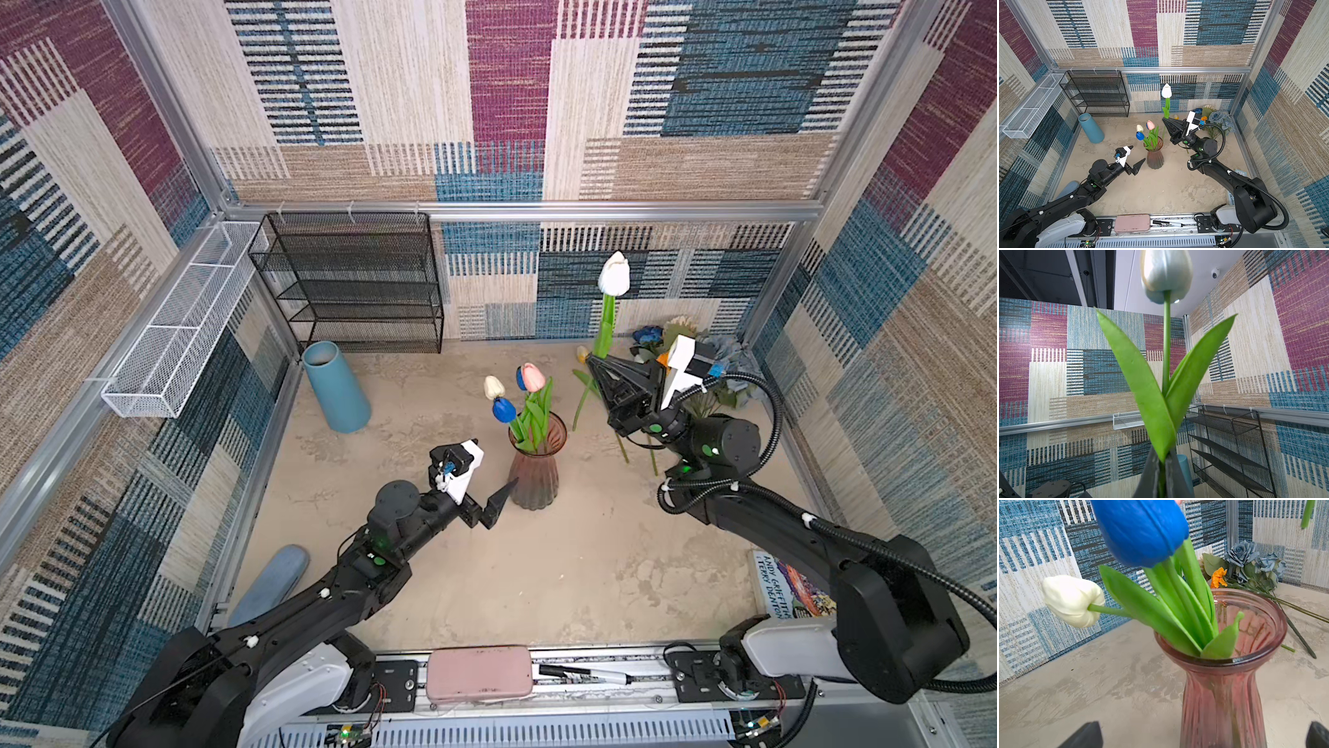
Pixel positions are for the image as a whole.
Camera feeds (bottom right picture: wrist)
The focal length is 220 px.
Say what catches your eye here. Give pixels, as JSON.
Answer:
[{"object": "pink ribbed glass vase", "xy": [1222, 691]}]

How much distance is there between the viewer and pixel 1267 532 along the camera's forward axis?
698 millimetres

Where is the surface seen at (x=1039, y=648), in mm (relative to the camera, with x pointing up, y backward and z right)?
(-51, -563, -279)

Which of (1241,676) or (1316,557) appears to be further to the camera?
(1316,557)

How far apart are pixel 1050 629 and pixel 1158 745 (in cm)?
38.1

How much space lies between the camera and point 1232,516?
0.771 m

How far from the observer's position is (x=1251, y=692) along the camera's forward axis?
169mm

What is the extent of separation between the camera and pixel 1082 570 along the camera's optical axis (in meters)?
0.565

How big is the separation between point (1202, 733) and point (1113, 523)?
17.2 cm

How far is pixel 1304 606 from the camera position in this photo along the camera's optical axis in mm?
532

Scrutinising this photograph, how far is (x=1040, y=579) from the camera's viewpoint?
522 mm

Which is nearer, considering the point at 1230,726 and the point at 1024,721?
the point at 1230,726

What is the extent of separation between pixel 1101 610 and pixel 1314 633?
1.543 feet

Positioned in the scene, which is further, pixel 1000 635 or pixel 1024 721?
pixel 1000 635

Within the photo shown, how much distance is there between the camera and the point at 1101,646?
55.7cm

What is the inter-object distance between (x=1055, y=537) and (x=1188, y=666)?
0.491m

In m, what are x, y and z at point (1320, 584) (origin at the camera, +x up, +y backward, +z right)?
(0.120, -0.622, 0.510)

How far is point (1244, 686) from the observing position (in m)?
0.162
